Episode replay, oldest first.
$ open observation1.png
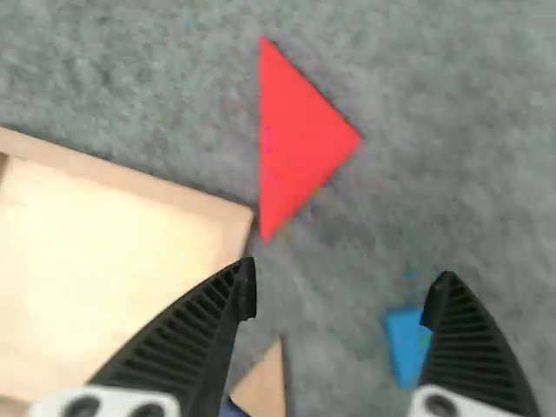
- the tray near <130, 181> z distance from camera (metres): 0.17
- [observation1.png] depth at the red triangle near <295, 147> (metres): 0.19
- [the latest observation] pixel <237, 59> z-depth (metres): 0.19
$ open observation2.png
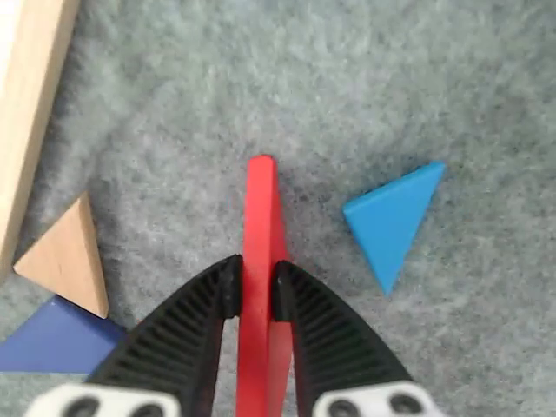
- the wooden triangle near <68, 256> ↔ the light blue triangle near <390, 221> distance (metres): 0.10
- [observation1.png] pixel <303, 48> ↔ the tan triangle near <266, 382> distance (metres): 0.17
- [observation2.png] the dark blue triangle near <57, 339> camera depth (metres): 0.14
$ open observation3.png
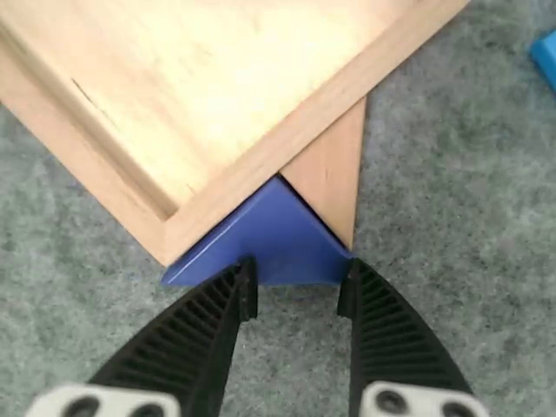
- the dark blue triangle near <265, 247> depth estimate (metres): 0.12
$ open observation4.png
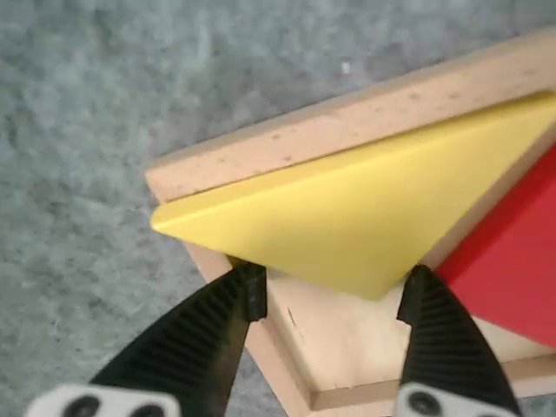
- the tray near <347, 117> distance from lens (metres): 0.08
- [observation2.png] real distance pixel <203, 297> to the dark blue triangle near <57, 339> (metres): 0.07
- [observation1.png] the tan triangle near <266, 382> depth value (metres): 0.19
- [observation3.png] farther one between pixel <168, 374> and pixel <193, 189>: pixel <193, 189>
